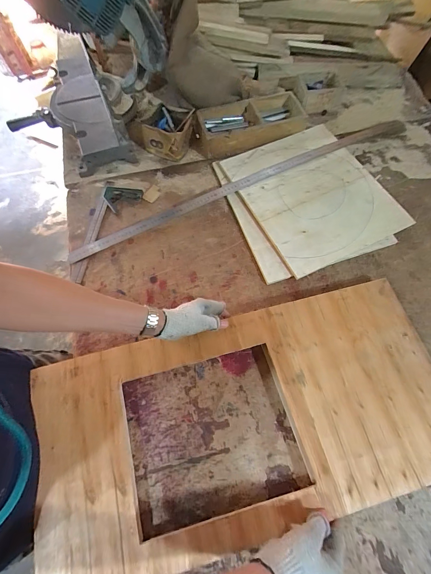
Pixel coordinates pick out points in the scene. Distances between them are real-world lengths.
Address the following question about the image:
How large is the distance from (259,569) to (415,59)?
1.555 metres

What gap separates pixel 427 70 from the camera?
3.392ft

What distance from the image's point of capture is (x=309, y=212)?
2.162ft

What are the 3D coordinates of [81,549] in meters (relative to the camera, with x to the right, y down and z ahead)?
(-0.203, 0.397, 0.418)

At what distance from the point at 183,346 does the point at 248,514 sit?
285 millimetres

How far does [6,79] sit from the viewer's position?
1.942 metres

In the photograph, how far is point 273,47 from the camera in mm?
780

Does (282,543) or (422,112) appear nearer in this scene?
(282,543)

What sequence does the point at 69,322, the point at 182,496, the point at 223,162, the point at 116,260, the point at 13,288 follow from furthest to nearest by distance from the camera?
the point at 223,162
the point at 116,260
the point at 182,496
the point at 69,322
the point at 13,288

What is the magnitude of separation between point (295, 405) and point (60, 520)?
420 mm

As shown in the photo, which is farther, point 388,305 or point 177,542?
point 388,305

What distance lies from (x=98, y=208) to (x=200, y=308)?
1.331ft

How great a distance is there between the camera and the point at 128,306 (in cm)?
46.2

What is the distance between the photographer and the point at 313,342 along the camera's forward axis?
535 mm

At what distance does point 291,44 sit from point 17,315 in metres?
0.968

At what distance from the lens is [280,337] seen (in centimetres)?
53.9

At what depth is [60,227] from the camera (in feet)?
5.022

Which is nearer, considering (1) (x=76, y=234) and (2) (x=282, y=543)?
(2) (x=282, y=543)

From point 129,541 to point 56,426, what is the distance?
0.704ft

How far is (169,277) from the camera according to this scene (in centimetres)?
63.2

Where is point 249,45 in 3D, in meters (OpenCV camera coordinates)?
(0.095, -0.678, 0.778)

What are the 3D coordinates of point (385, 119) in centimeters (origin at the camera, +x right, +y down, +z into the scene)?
(47.2, -46.4, 76.9)

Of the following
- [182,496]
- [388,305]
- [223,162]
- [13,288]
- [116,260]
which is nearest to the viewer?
[13,288]
